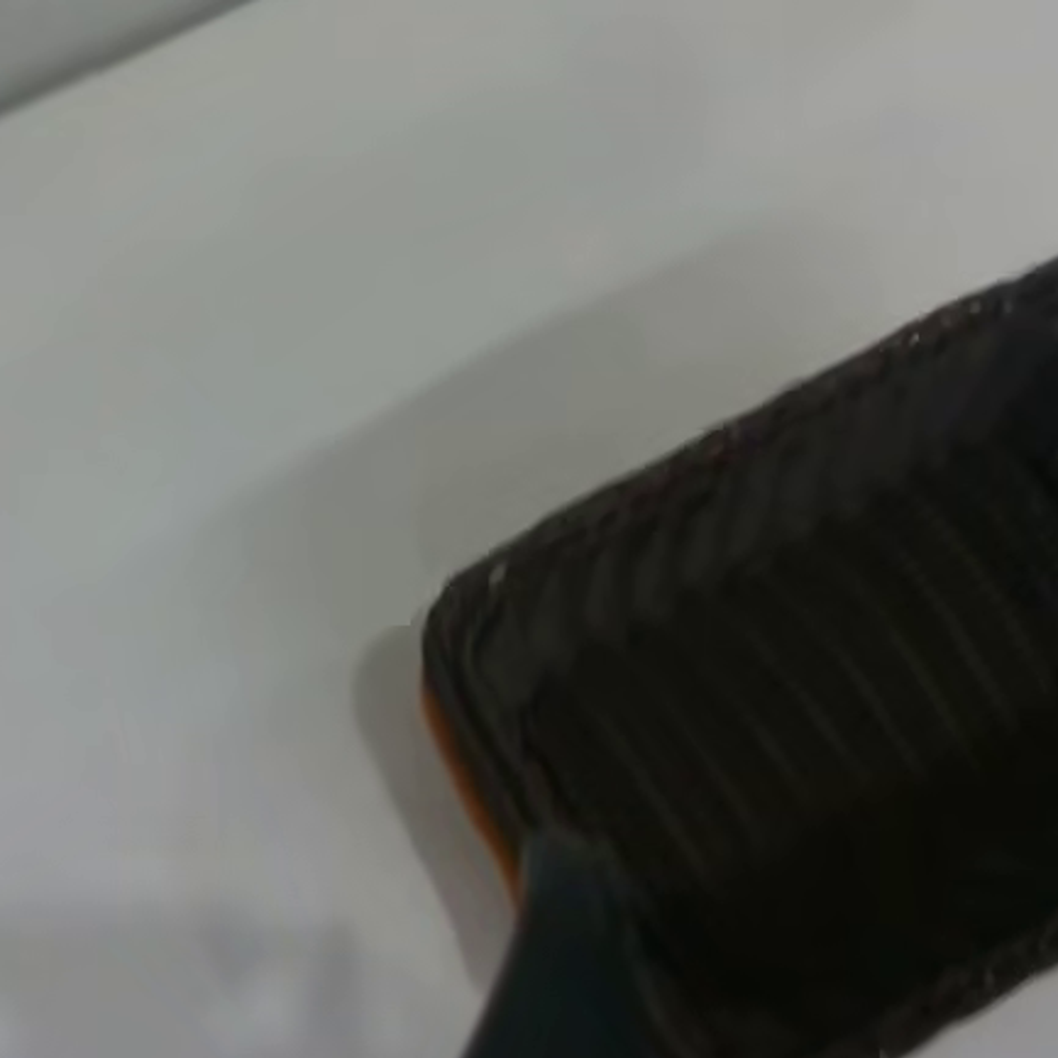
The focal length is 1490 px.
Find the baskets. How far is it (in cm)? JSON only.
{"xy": [827, 731], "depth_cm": 57.0}
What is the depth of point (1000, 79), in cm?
71.5
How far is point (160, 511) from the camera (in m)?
0.612
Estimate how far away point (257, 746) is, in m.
0.594
